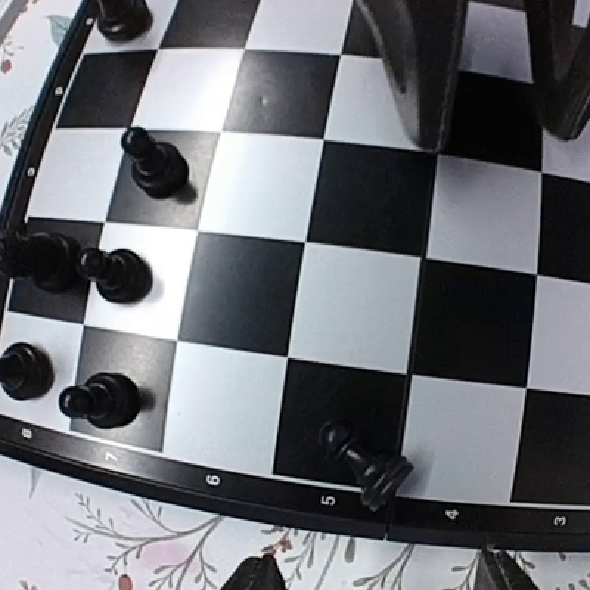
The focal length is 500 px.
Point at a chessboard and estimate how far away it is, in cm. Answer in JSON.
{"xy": [531, 314], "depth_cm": 13.3}
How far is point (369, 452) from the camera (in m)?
0.123
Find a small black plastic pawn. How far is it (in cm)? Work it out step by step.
Location: (381, 474)
Edge pixels: (327, 423), (395, 492)
Apparent size = √((395 − 327)² + (492 − 423)²) = 97 px
Actual size ≈ 2.4 cm
Distance = focal length × actual size ÷ apparent size = 500 × 2.4 ÷ 97 = 12.4 cm
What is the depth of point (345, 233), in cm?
13.5
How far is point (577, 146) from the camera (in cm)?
14.0
